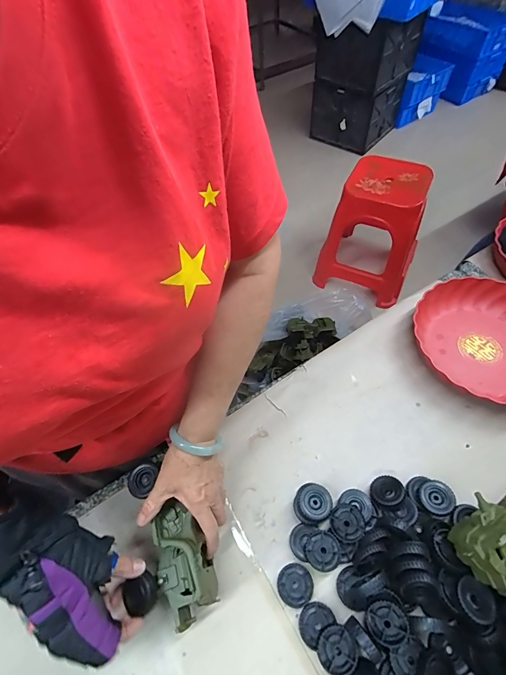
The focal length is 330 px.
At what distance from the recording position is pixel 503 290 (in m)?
0.619

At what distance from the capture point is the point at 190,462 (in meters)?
0.390

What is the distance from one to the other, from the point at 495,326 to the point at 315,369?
14.00 inches

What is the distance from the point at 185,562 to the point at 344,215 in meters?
1.346

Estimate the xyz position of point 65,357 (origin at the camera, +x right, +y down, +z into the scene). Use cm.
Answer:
(-10.6, 1.2, 18.8)

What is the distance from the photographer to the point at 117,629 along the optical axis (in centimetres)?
32.6

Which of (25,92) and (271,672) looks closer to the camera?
(25,92)

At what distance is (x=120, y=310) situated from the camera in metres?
0.195

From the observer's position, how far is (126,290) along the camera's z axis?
7.55 inches

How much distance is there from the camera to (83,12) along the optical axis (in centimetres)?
13.5

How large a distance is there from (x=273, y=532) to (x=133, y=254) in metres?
0.425

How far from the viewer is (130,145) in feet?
0.533

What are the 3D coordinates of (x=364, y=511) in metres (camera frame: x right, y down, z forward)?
(0.149, 0.232, 0.442)

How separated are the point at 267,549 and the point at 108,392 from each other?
35.3 cm

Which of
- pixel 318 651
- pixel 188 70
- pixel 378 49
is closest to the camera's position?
pixel 188 70

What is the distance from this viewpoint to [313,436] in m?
0.523

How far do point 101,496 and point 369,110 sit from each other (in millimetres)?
2627

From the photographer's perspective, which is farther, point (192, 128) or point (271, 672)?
point (271, 672)

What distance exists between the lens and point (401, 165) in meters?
1.401

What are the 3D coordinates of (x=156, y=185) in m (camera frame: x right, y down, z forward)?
(-0.050, -0.080, 0.174)

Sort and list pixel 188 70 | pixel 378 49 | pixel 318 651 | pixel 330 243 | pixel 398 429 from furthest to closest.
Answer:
pixel 378 49
pixel 330 243
pixel 398 429
pixel 318 651
pixel 188 70

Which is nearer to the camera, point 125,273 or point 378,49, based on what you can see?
point 125,273

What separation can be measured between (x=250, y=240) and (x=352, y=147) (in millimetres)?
2564
